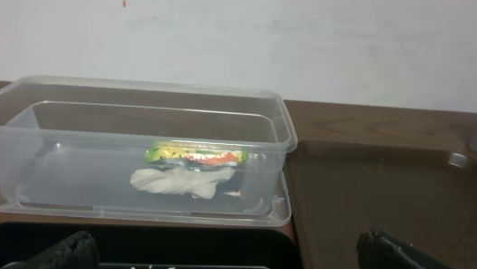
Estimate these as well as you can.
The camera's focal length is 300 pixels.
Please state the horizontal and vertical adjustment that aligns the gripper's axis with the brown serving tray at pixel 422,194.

0.252 m to the right, 0.155 m down

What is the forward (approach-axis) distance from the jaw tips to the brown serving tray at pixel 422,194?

approx. 0.237 m

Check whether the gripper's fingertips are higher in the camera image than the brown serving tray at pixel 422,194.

no

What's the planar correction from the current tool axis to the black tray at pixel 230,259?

0.005 m to the right, 0.144 m down

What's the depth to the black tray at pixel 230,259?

approx. 0.270 m

